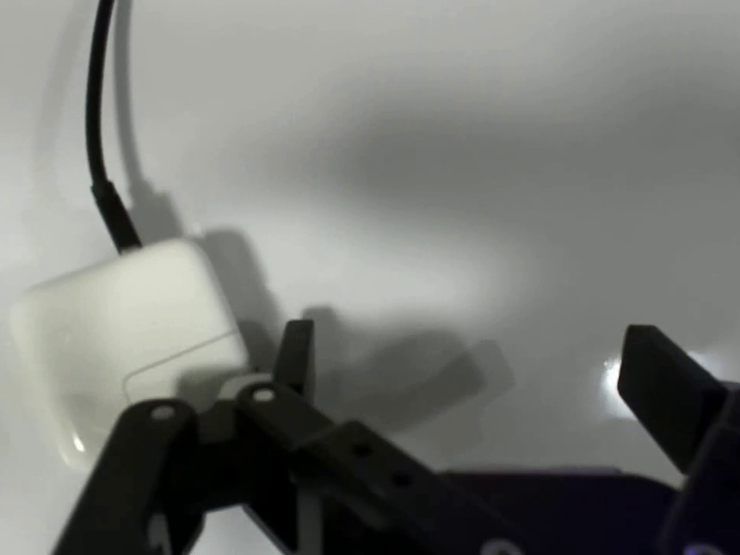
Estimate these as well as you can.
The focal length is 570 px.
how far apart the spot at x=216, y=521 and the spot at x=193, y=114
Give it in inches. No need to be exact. around 5in
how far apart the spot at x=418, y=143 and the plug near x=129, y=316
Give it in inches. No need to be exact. around 4in
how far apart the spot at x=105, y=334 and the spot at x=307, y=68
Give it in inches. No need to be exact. around 4in
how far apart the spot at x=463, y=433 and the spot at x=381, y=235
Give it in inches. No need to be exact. around 3in
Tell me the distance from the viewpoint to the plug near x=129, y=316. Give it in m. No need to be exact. around 0.13m
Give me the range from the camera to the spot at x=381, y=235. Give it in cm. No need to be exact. around 18cm
